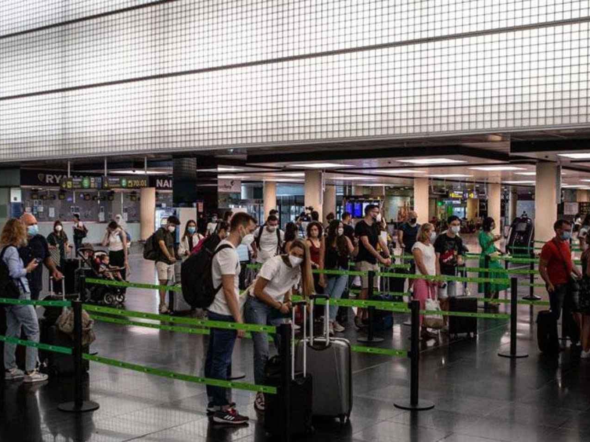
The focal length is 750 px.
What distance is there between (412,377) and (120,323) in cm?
611

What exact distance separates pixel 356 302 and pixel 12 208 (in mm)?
22753

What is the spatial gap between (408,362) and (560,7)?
8516 millimetres

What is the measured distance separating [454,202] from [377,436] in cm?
5017

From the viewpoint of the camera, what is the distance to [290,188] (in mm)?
48250

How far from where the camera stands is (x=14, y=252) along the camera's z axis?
790 centimetres

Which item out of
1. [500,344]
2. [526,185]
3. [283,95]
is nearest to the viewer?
[500,344]

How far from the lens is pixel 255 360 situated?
22.1 feet

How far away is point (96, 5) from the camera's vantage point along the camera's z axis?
2124 cm

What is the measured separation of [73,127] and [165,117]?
3774 millimetres

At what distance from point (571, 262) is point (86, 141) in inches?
616

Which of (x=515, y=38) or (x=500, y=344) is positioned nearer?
(x=500, y=344)

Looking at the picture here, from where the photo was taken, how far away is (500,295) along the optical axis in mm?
15781

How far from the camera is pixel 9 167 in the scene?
88.8ft

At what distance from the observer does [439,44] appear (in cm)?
1559

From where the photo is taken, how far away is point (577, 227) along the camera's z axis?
2276cm

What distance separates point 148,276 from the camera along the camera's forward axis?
1988 centimetres

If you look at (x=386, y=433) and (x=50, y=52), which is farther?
(x=50, y=52)

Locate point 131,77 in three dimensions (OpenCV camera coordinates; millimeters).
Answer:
(-4541, -3978, 20656)

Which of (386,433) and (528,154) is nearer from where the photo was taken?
(386,433)

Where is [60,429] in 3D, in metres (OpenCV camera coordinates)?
(-1.97, 1.76, 6.27)

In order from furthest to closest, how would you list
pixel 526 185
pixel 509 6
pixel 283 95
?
pixel 526 185 → pixel 283 95 → pixel 509 6

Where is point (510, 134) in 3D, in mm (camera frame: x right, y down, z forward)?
(4469, -1802, 15548)
